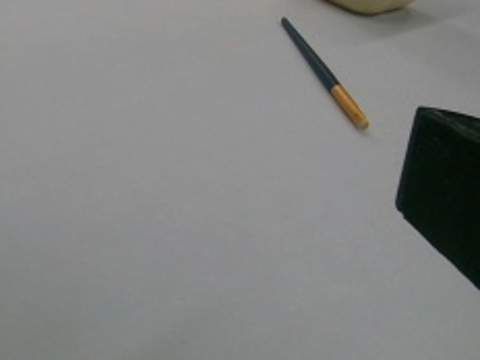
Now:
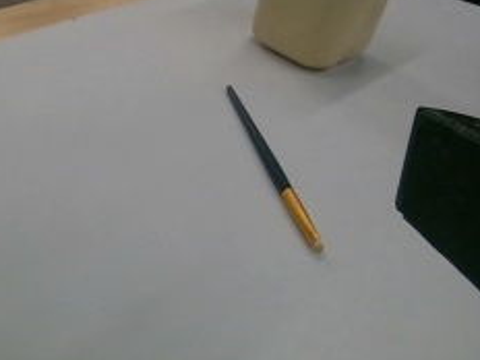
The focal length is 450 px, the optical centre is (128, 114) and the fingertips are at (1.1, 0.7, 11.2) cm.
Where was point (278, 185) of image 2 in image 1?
[328, 84]
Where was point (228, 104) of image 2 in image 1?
[282, 30]
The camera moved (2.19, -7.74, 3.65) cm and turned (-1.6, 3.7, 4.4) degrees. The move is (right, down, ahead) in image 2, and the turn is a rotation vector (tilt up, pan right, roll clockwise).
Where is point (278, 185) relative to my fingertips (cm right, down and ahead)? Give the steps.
In image 1: (328, 84)
Lens distortion: small
With the camera's turn undone = (328, 84) rotated by (1.6, -3.7, -4.4) degrees = (291, 58)
Shift in y = 58 − 185 = -127 px
Pixels from centre = 58 − 114 = -56 px
Depth = (focal length × move down − pixels from centre × move ahead) / shift = (450 × (-7.74) − (-56) × 3.65) / (-127) = (-3483 − (-204.4)) / (-127) = -3278.6 / (-127) = 25.8 cm
Right of the camera = (x − centre x) × depth / focal length = (278 − 128) × 25.8 / 450 = 8.6 cm
Down from the camera = (y − centre y) × depth / focal length = (185 − 114) × 25.8 / 450 = 4.1 cm
Offset = (right, down, depth) − fingertips = (8.6, 4.1, 25.8) − (1.1, 0.7, 11.2) = (7.5, 3.4, 14.6) cm
If I closed now, would that point be between the fingertips? no
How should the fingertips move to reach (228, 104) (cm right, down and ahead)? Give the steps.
In image 1: (282, 30)
Lens distortion: small
With the camera's turn undone = (282, 30) rotated by (1.6, -3.7, -4.4) degrees = (244, 8)
Shift in y = 8 − 104 = -96 px
Pixels from centre = 8 − 114 = -106 px
Depth = (focal length × move down − pixels from centre × move ahead) / shift = (450 × (-7.74) − (-106) × 3.65) / (-96) = (-3483 − (-386.9)) / (-96) = -3096.1 / (-96) = 32.3 cm
Right of the camera = (x − centre x) × depth / focal length = (228 − 128) × 32.3 / 450 = 7.2 cm
Down from the camera = (y − centre y) × depth / focal length = (104 − 114) × 32.3 / 450 = -0.7 cm
Offset = (right, down, depth) − fingertips = (7.2, -0.7, 32.3) − (1.1, 0.7, 11.2) = (6.1, -1.4, 21.1) cm
If I closed now, would that point be between the fingertips? no
